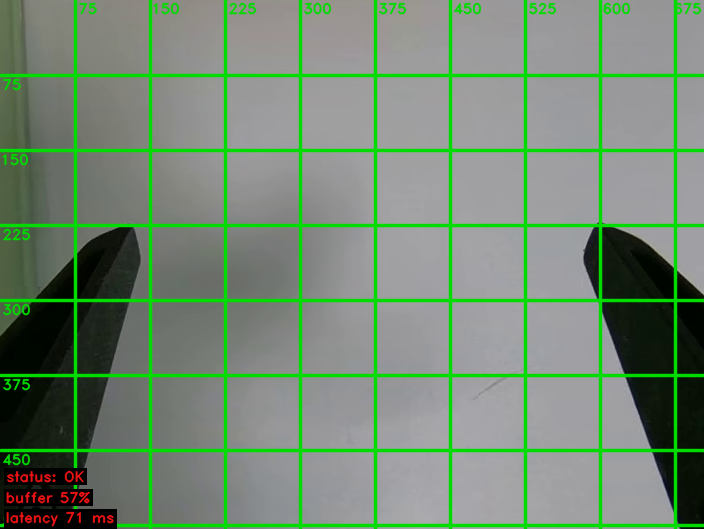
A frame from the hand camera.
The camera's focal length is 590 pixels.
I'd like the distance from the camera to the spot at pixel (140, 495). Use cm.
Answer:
About 24.4 centimeters.
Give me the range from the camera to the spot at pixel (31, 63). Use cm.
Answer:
Estimated at 26.0 centimeters.
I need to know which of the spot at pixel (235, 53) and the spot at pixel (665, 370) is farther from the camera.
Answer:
The more distant is the spot at pixel (235, 53).
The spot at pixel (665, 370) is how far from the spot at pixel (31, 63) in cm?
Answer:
Around 28.0 centimeters.
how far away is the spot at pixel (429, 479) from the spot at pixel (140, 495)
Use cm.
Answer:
Estimated: 12.7 centimeters.
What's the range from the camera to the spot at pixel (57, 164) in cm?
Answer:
About 25.6 centimeters.
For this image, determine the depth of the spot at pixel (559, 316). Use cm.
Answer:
Roughly 28.5 centimeters.
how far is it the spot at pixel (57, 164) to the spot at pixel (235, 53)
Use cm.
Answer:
~9.7 centimeters
